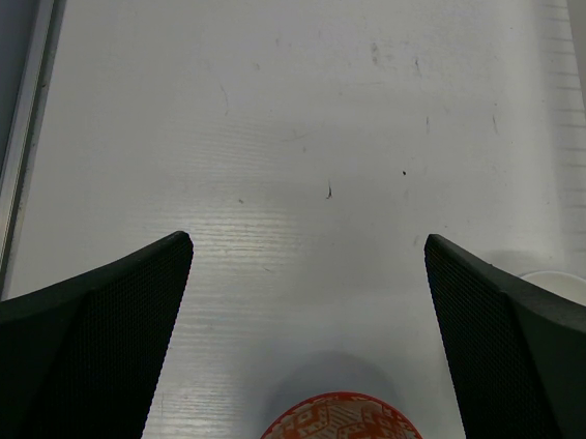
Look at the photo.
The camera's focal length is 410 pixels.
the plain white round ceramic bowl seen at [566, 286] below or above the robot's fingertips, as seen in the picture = below
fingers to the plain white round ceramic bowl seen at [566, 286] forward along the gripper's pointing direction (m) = 0.050
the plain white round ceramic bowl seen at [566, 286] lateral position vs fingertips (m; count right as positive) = 0.176
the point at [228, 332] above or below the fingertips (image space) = below
